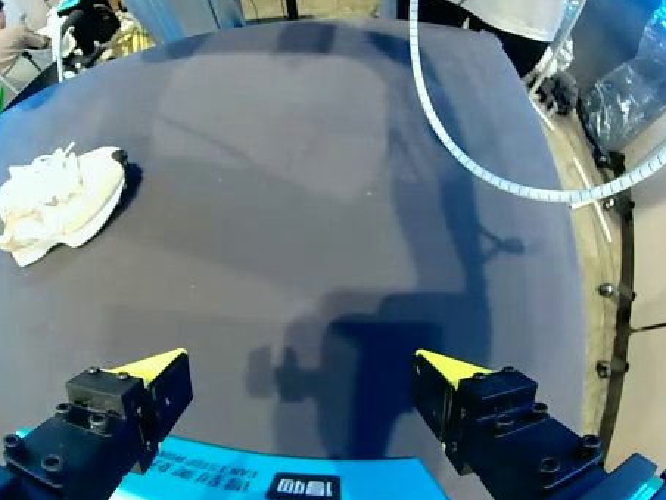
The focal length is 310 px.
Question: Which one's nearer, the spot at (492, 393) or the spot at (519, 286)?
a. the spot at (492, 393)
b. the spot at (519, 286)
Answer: a.

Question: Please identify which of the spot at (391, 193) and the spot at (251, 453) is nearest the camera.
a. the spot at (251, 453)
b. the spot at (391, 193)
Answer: a.

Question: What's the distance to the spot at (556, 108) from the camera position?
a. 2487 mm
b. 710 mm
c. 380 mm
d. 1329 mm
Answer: d.

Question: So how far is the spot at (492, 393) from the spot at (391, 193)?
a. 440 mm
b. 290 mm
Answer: b.

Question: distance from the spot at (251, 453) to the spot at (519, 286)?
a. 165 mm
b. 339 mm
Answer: b.

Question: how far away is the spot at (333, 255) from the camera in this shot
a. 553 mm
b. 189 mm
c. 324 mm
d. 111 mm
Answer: c.

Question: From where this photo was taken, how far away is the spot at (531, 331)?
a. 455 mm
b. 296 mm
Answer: b.

